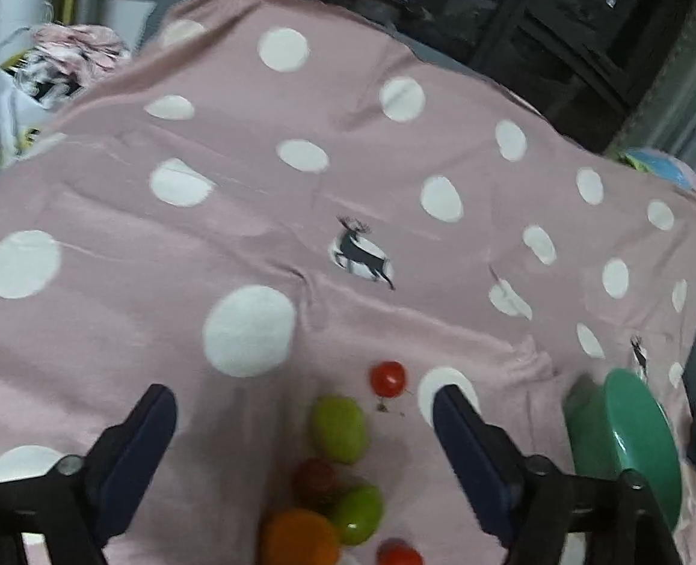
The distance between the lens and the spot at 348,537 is 16.9 cm.
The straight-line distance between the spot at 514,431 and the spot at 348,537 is 19.3 cm.
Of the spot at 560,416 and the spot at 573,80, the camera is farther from the spot at 573,80.
